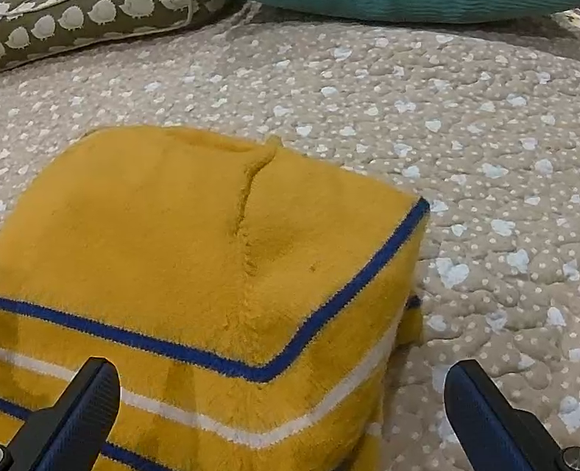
**Question:** Guess how far the spot at (23, 374) is from the lens.
**Answer:** Approx. 148 millimeters.

**Question:** Estimate depth: the spot at (306, 171).
**Answer:** Approx. 197 millimeters.

**Question:** Which is the more distant of the spot at (225, 368) and the spot at (36, 230)?
**Answer:** The spot at (36, 230).

**Question:** What distance is the spot at (203, 183) from the camera at?
**Answer:** Approx. 197 millimeters.

**Question:** Judging from the image, how far is the spot at (36, 230) from the spot at (23, 374)?
**Answer:** Approx. 70 millimeters.

**Question:** How much distance separates the camera from the spot at (323, 350)?
**Answer:** Approx. 141 millimeters.

